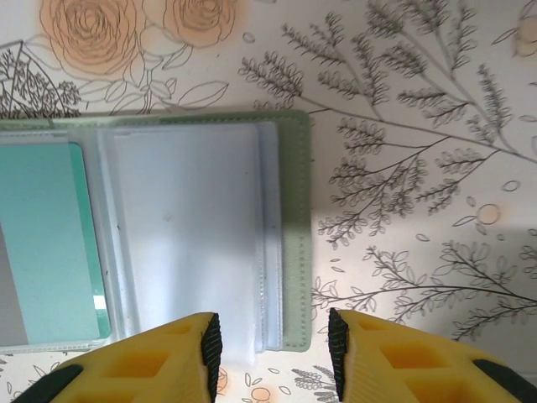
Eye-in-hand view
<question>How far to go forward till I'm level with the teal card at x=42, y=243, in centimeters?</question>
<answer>4.6</answer>
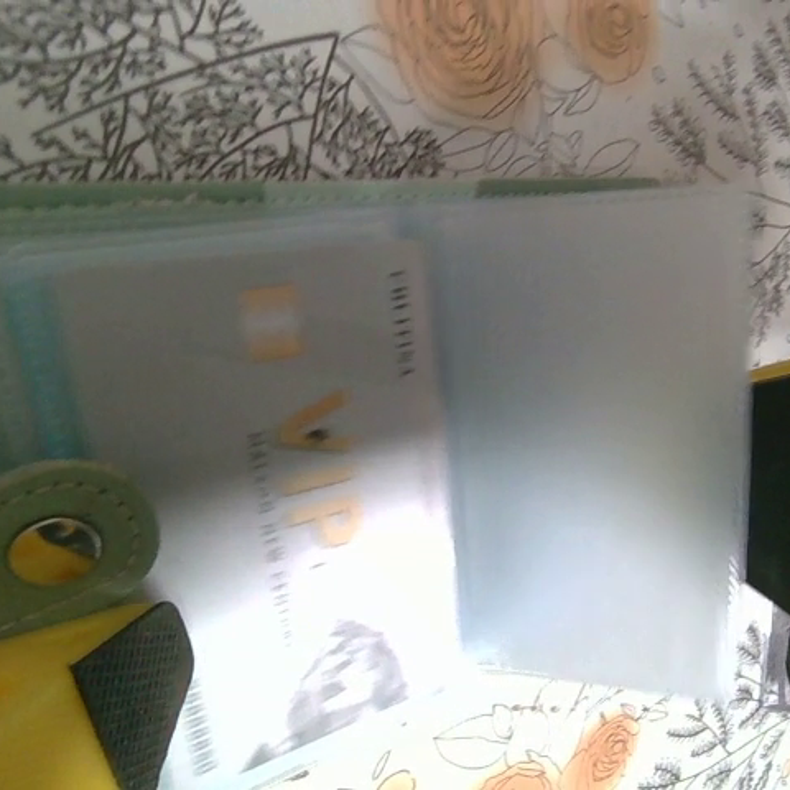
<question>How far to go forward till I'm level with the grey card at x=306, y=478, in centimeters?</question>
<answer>2.1</answer>
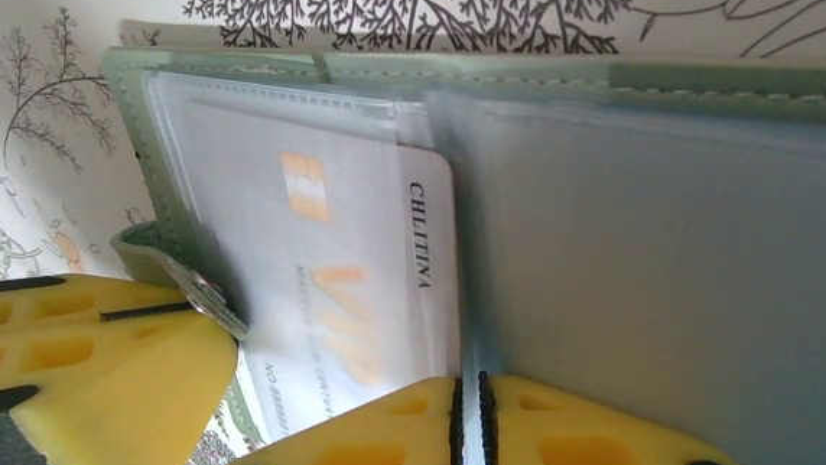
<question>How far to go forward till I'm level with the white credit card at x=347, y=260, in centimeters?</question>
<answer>1.2</answer>
